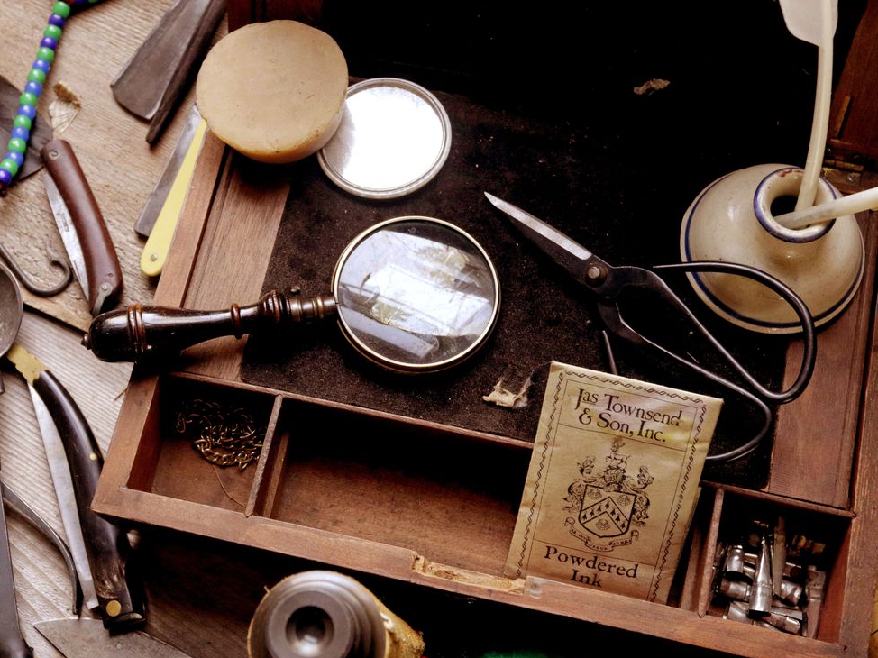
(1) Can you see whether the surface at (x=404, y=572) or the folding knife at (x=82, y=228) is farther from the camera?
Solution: The folding knife at (x=82, y=228) is the more distant one.
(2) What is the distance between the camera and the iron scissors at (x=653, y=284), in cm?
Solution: 60.1 centimeters.
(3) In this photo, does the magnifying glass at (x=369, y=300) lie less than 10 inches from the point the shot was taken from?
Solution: No
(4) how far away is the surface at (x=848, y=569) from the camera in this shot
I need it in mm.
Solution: 582 millimeters.
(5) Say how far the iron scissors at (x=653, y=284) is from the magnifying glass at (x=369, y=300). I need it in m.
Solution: Somewhere around 0.125 meters.
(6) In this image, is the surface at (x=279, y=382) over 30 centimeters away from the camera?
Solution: Yes
